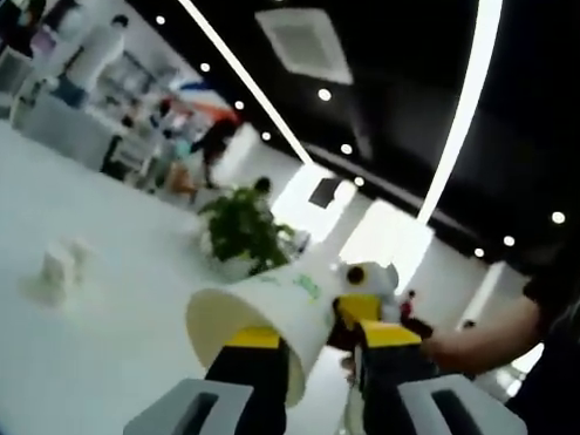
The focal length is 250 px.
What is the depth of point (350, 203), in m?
5.930
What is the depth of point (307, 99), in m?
3.966
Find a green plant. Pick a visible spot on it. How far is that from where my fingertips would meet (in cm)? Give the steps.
Where the fingertips would meet: pixel (311, 313), depth ≈ 12.4 cm
Green plant: pixel (241, 226), depth ≈ 74.6 cm
Ahead = object depth - fingertip depth = 74.6 - 12.4 = 62.2 cm
Right of the fingertips ≈ -22.6 cm
Down from the fingertips ≈ -1.9 cm
Distance = √(ahead² + right² + down²) = √(62.2² + (-22.6)² + (-1.9)²) = 66.2 cm
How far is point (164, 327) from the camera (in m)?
0.369
